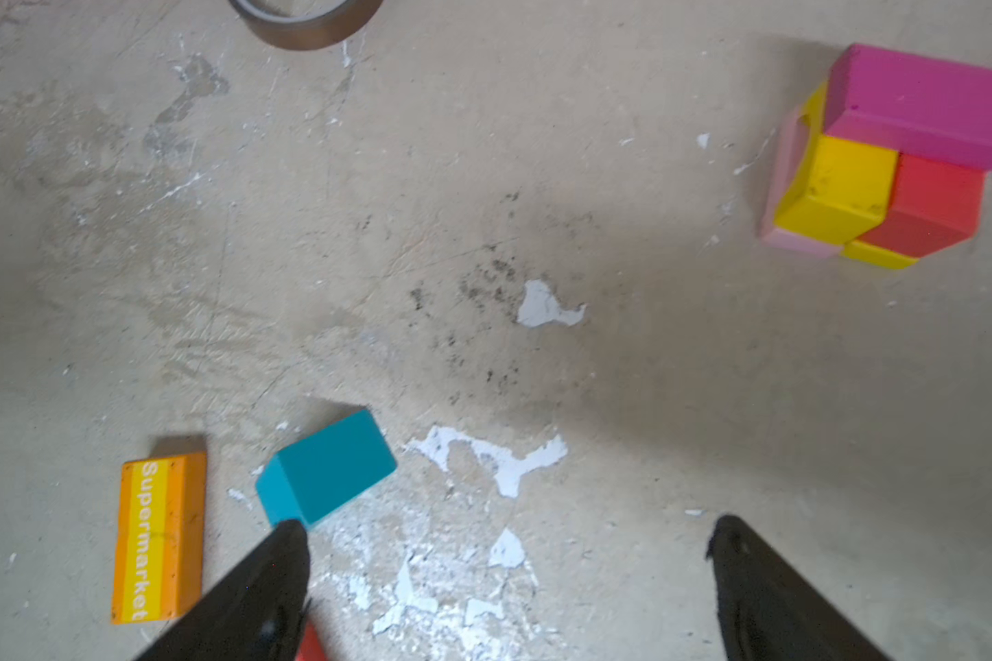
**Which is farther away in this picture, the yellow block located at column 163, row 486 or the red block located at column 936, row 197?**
yellow block

